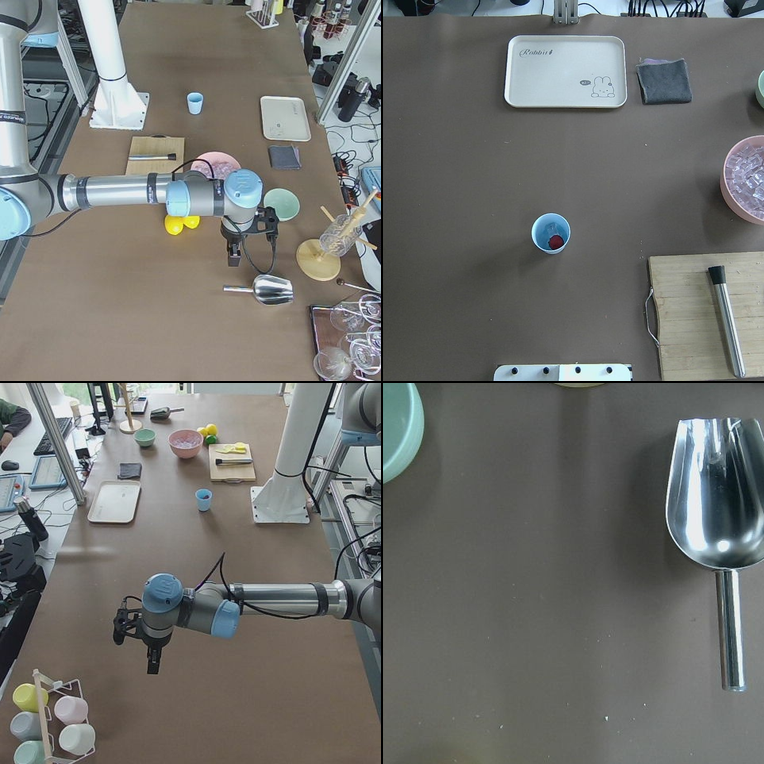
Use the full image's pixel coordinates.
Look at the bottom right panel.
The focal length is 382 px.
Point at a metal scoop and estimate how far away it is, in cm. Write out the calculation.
Position in the image: (727, 496)
Opposite edges: (725, 418), (725, 689)
Span in the image = 689 - 418 = 271 px
Real span ≈ 23.1 cm
Depth = focal length × real span / span in the image = 382 × 23.1 / 271 = 32.6 cm
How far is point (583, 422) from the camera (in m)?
0.36
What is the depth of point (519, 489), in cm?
35.8
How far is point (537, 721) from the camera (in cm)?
35.2
